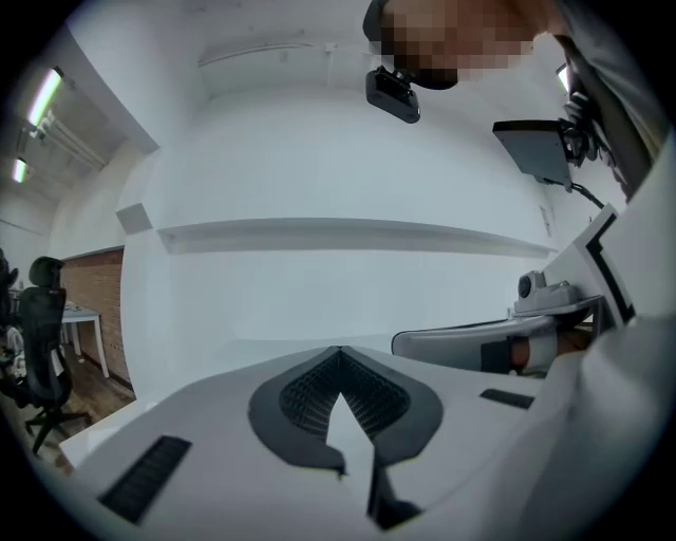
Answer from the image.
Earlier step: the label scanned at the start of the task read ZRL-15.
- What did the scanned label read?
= The scanned label read ZRL-15.
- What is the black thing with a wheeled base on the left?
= It is an office chair.
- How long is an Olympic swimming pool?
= 50 metres
- Estimate how far from the lens the surface at [290, 293] is. Report lengths in millimetres. No need to be exact. Just the number.
= 1004
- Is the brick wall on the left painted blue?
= No, it's reddish-brown.
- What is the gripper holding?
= Nothing, it looks empty.
- Find the distance between the white wall @ [348, 179] and the camera. Report lengths in millimetres. No need to be exact. Just the number.
= 968
